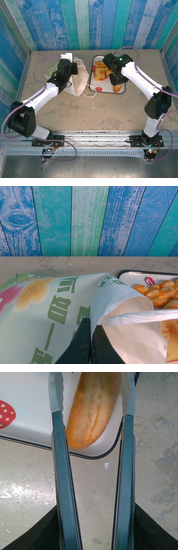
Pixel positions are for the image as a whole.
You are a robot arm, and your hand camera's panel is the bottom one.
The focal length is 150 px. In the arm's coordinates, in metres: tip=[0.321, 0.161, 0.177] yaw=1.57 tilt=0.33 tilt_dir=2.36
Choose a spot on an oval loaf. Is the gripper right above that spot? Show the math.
Oval loaf: at (90, 409)
Going straight down, the gripper lands at: (96, 509)
Gap right in the image: about 0.018 m, ignoring height (the point only appears left of the landing spot because of the viewpoint)
Gap up in the image: about 0.073 m
Image right, in the arm's axes = (cos(yaw), sin(yaw)) = (cos(1.57), sin(1.57)) = (0.001, 1.000)
Image up, in the arm's axes = (-sin(yaw), cos(yaw)) = (-1.000, 0.001)
Move = gap right * image right + gap up * image up = 0.018 * (0.001, 1.000) + 0.073 * (-1.000, 0.001) = (-0.073, 0.018) m
Target = tip + move = (0.321, 0.161) + (-0.073, 0.018) = (0.248, 0.179) m
Distance to move = sqrt((-0.073)^2 + 0.018^2) = 0.075 m
Lined up (within 0.02 m)? 0.075 >= 0.02, so no
